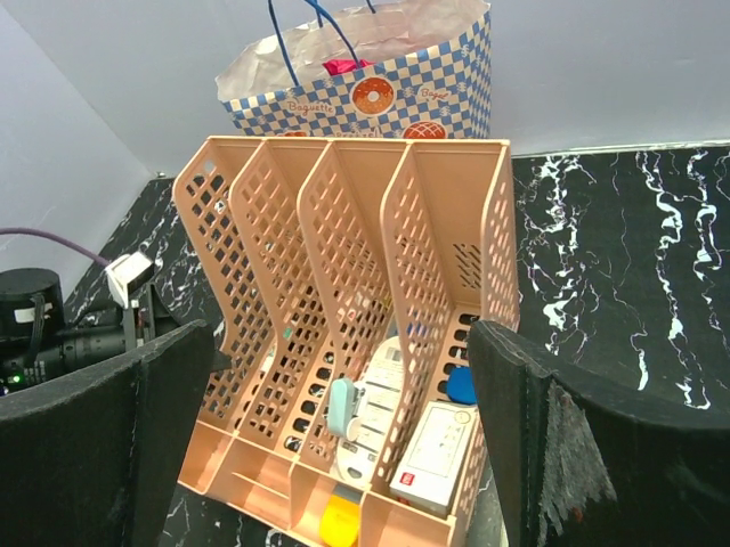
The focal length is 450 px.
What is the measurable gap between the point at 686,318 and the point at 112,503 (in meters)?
0.578

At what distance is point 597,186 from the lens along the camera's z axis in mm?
639

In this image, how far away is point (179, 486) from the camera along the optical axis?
55.9 cm

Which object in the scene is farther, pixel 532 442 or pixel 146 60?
pixel 146 60

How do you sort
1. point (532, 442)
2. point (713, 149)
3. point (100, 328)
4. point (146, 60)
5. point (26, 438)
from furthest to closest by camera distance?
point (146, 60)
point (713, 149)
point (100, 328)
point (532, 442)
point (26, 438)

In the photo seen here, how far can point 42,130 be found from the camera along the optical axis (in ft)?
2.709

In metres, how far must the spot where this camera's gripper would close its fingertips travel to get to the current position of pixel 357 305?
0.372

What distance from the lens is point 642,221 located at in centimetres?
58.5

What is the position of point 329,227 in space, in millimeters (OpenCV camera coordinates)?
(-37, -50, 449)

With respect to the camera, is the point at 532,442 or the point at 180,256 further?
the point at 180,256

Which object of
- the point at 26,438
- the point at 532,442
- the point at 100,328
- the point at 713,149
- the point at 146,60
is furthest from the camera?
the point at 146,60

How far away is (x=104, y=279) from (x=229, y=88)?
498 millimetres

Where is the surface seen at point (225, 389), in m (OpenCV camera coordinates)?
(-0.173, 0.137, 0.552)

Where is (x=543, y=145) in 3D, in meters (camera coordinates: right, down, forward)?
(0.282, -0.210, 0.707)

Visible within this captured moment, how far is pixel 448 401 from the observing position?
493 millimetres

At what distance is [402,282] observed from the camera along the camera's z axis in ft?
1.343

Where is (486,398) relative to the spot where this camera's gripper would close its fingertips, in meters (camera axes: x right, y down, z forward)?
(0.044, 0.019, -0.017)

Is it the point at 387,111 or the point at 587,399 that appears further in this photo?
the point at 387,111

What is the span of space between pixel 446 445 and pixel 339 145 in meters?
0.306

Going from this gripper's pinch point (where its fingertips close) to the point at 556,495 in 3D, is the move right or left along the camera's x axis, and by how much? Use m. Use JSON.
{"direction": "right", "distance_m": 0.046}

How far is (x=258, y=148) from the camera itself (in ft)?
1.458

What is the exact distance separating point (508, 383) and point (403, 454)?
0.381 metres

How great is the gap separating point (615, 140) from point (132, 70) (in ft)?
2.739

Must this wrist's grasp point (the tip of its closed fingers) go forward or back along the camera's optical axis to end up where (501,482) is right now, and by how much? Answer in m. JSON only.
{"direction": "back", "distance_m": 0.030}

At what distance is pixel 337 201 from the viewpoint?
1.478ft

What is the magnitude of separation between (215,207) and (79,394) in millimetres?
409

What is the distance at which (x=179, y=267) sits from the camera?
807mm
